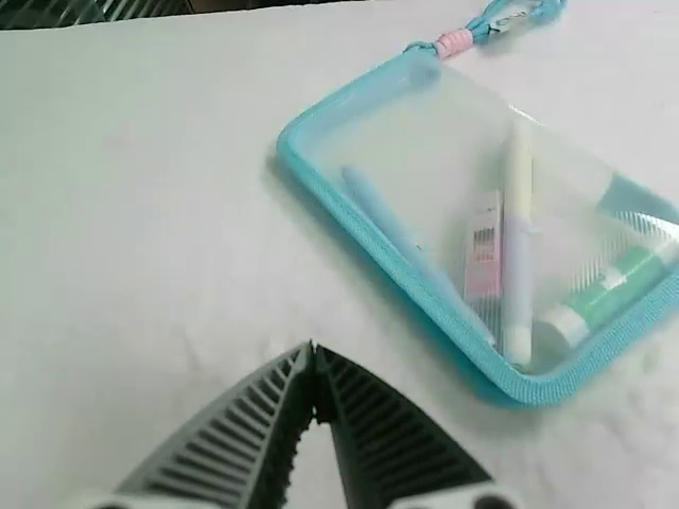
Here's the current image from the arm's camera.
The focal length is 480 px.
What distance is the green-capped stick at x=605, y=292 from the camera at (cm)?
Answer:
I'd say 22.5 centimeters.
Work out how far the pouch at x=446, y=180 is from the camera's viewpoint. Answer in cm.
Answer:
27.7 centimeters.
Do you think the point at x=299, y=355 or the point at x=594, y=240 is closer to the camera?
Answer:
I'd say the point at x=299, y=355.
Could you tell me how far apart the pouch at x=446, y=180 and the green-capped stick at x=605, y=292 really are (cm)?
Answer:
About 10.1 centimeters, straight-line.
Given 60 centimeters, is the point at x=67, y=232 nearer the camera than that?
Answer:
Yes
The point at x=234, y=226 is how far from the camera (cm)?
Answer:
Approximately 27.8 centimeters.
What depth would a depth sensor at the camera report for the point at x=98, y=322 (cm)?
Answer:
Roughly 25.1 centimeters.
